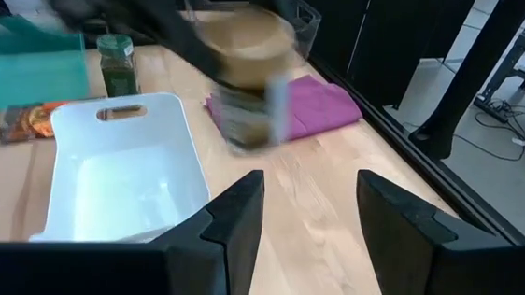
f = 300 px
Question: Align with the green-lidded jar: left or right?
Answer: Left.

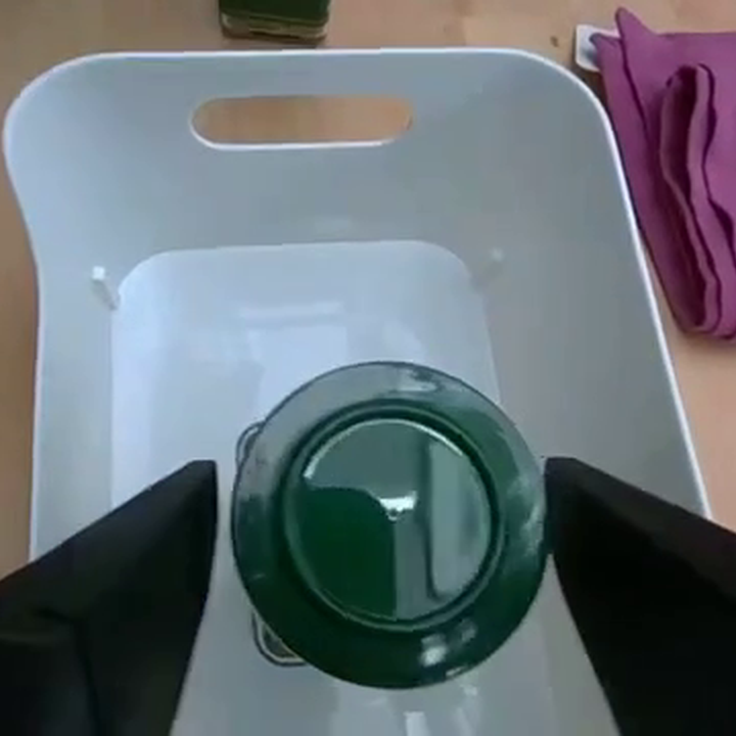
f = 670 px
Question: Align with the white tray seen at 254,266: left or right?
Answer: Left.

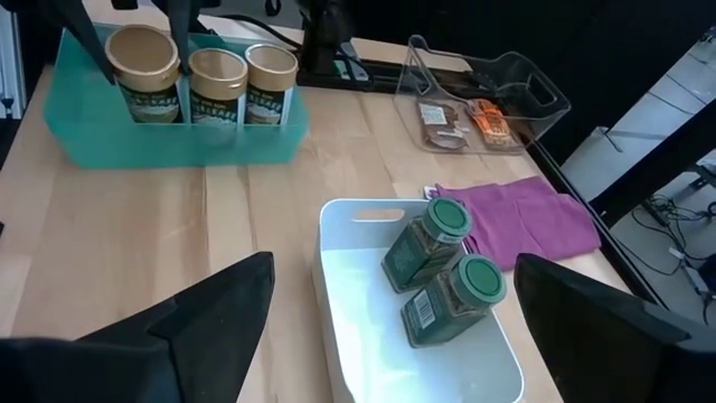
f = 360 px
Question: Align with the lid seen at 478,280: left or right?
Answer: Right.

